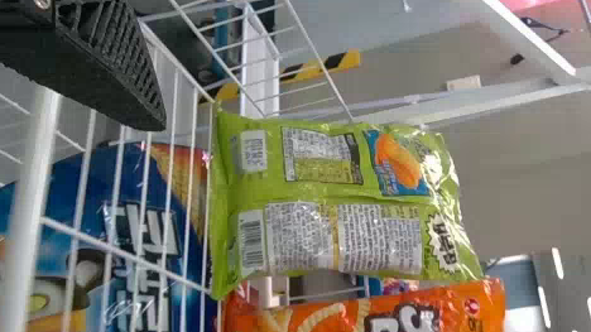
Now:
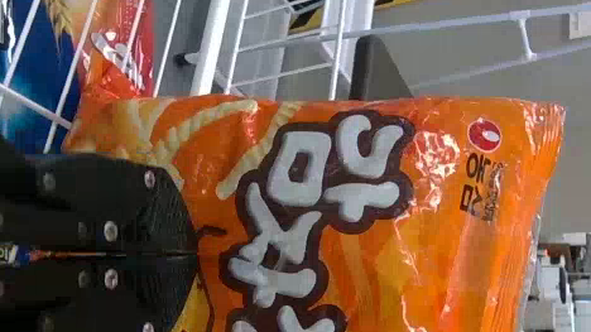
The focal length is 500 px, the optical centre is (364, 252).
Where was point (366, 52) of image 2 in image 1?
hidden
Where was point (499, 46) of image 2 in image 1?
hidden
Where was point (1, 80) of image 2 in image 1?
[179, 276]
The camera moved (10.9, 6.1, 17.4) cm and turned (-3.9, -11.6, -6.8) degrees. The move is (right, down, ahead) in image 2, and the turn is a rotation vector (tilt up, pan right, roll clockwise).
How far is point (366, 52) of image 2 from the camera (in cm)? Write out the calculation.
Same point in image 1: hidden, so can't triangulate
Depth ≈ 101.3 cm
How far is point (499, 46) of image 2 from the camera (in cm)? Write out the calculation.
Same point in image 1: hidden, so can't triangulate
Depth ≈ 148.0 cm
